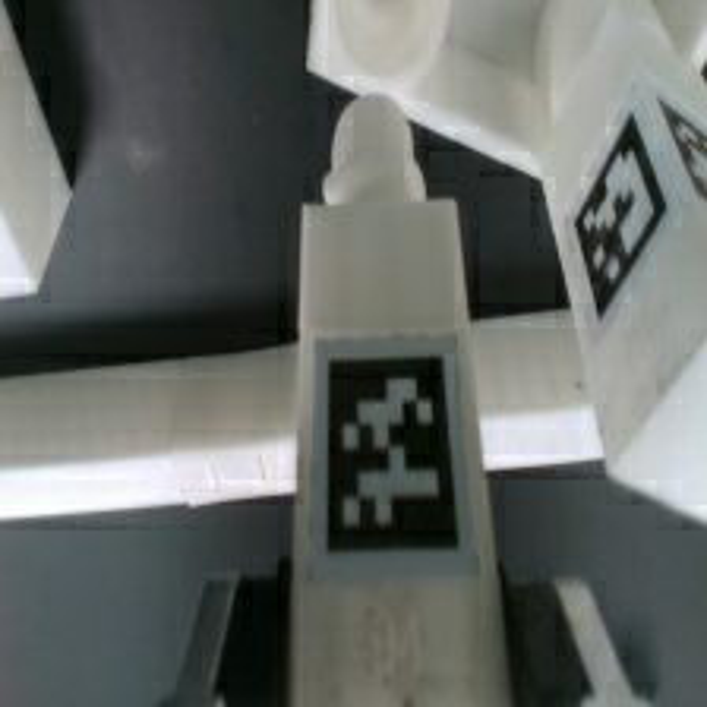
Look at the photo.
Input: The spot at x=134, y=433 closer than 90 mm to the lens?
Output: no
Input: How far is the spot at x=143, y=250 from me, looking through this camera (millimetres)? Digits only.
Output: 198
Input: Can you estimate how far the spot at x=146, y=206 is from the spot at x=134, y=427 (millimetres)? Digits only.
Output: 56
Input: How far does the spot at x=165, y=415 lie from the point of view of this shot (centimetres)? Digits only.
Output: 21.2
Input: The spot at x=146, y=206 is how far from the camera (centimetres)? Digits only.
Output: 18.9
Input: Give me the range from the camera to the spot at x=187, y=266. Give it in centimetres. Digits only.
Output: 20.2
